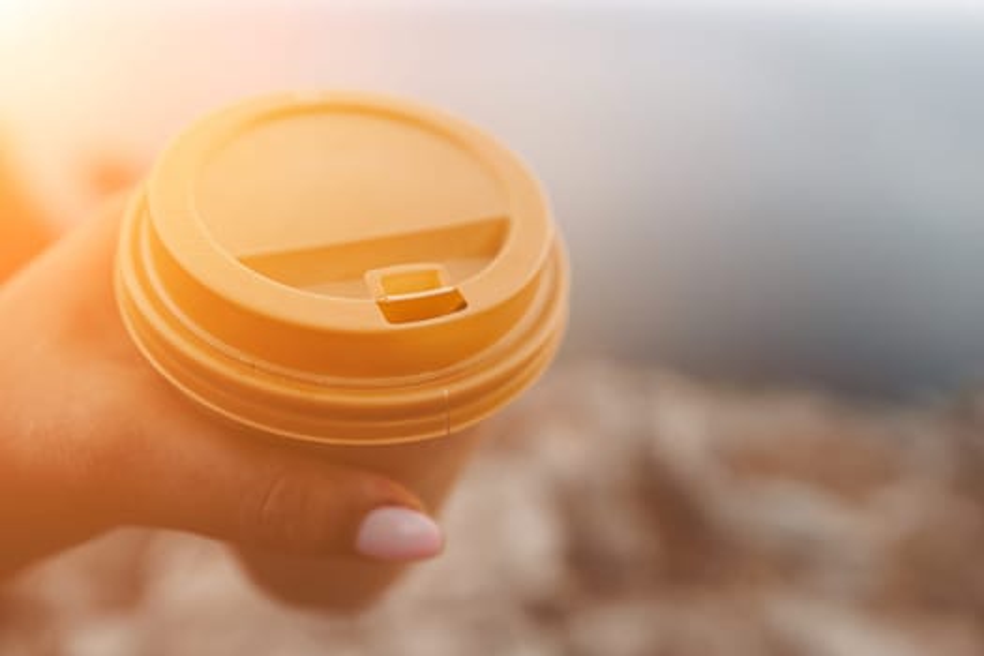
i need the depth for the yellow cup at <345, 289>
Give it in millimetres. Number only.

291

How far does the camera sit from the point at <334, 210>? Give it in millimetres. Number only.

301

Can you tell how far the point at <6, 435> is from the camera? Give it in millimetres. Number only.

299

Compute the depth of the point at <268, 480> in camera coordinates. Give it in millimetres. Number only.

287

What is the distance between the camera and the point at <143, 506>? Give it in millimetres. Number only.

299

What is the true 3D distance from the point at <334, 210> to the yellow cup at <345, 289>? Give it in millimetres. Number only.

20

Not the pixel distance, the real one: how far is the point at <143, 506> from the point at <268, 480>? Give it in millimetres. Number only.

31

